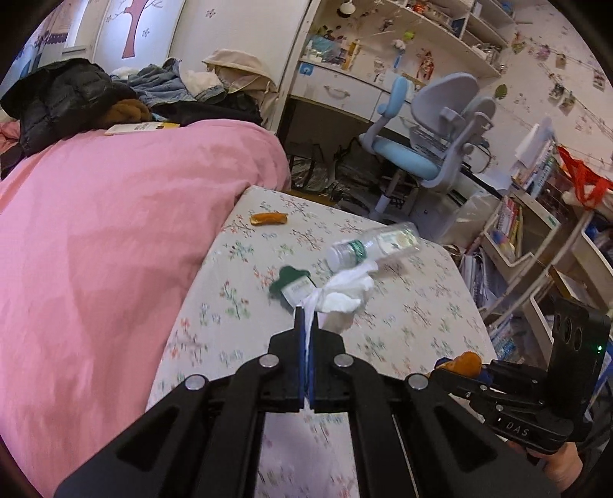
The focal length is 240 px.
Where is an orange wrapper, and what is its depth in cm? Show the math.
Location: (268, 218)
Edges: (249, 219), (287, 218)
Size in pixels = √((287 - 249)² + (219 - 218)²) = 38 px
True size ≈ 6.3 cm
Distance from the camera = focal length · true size / size in pixels = 240 · 6.3 / 38 = 39.8 cm
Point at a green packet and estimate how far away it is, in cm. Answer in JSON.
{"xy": [292, 285], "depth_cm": 26.4}
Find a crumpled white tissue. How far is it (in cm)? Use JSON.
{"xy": [347, 293], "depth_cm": 12.9}
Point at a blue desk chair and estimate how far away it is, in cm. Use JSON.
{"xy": [433, 126], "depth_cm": 68.1}
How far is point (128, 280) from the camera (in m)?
0.186
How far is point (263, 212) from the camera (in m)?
0.392
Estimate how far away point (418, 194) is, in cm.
123.6
